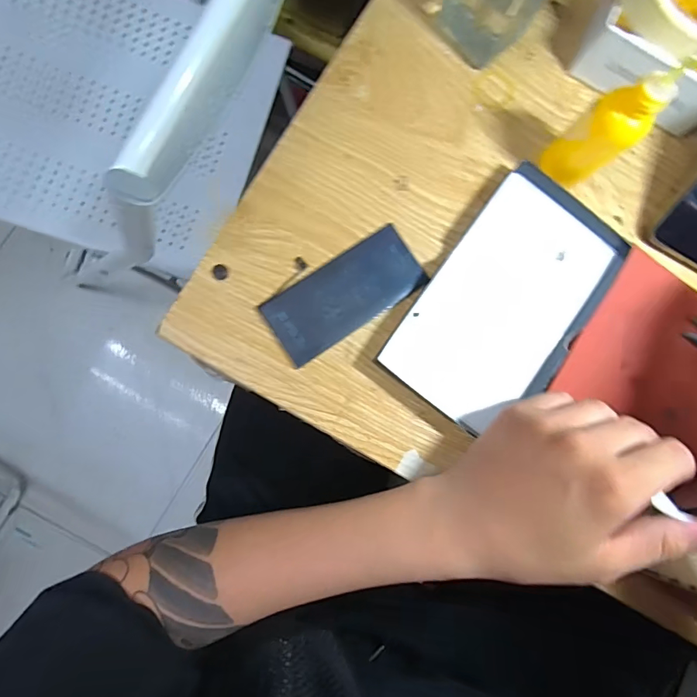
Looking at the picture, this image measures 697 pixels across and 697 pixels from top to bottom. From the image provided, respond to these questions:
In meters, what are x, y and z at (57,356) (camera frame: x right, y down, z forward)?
(-0.643, 0.017, 0.969)

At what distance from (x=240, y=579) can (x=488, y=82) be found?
38.4 cm

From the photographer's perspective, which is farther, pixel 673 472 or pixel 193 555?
pixel 193 555

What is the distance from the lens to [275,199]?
0.295 m

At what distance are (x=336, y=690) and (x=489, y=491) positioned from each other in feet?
0.505

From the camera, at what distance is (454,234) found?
0.309m

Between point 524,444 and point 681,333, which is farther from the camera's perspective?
point 681,333

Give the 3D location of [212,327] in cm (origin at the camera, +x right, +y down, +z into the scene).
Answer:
(-8.8, -1.4, 28.5)

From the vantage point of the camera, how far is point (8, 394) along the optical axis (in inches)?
37.46

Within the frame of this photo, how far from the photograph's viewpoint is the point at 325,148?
11.84 inches

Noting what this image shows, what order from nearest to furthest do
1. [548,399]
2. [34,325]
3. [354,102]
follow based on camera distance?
[548,399] < [354,102] < [34,325]

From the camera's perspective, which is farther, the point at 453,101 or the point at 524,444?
the point at 453,101

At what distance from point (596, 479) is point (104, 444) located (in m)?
1.003

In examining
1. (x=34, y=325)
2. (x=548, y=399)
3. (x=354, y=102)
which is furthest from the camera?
(x=34, y=325)

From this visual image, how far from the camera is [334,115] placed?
302 mm

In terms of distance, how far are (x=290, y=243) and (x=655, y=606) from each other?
35.3 centimetres

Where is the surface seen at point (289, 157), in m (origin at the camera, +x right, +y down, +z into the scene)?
(-0.040, -0.129, 0.297)

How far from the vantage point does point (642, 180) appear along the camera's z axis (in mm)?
333

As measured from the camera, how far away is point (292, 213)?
11.63 inches

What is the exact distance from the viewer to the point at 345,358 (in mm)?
293

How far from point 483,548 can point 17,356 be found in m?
1.079

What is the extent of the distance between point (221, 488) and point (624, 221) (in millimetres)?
421

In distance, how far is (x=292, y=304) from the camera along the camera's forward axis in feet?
0.942
